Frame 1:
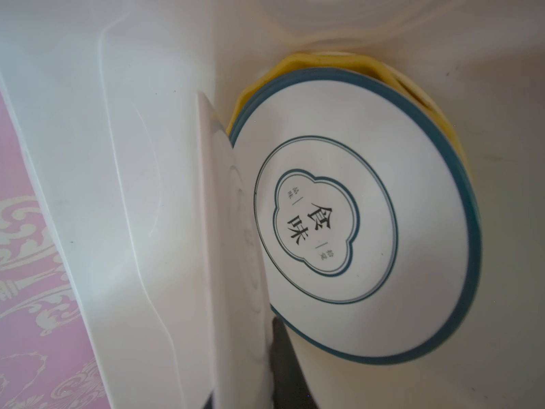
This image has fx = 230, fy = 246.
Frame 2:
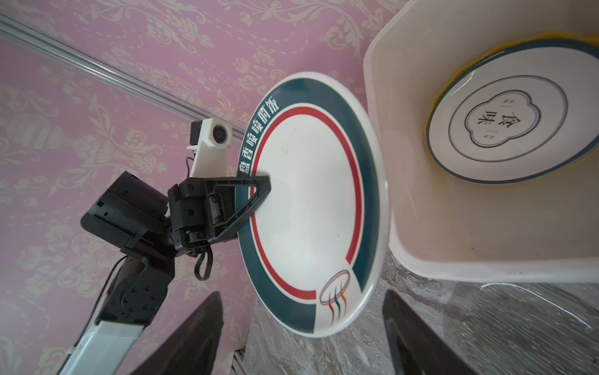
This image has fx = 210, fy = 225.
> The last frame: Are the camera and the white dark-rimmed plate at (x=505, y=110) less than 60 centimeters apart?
Yes
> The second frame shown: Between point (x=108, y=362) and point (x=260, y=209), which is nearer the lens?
Point (x=260, y=209)
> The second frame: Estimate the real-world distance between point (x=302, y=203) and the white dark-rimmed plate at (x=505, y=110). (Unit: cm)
31.5 centimeters
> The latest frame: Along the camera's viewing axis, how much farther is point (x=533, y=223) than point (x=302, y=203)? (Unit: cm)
8.7 centimeters
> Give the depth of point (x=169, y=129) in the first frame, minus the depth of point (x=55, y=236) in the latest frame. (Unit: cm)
-35.4 centimeters
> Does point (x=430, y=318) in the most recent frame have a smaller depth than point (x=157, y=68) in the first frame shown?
No
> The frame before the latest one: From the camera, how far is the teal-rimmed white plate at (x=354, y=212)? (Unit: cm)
14.7 centimeters
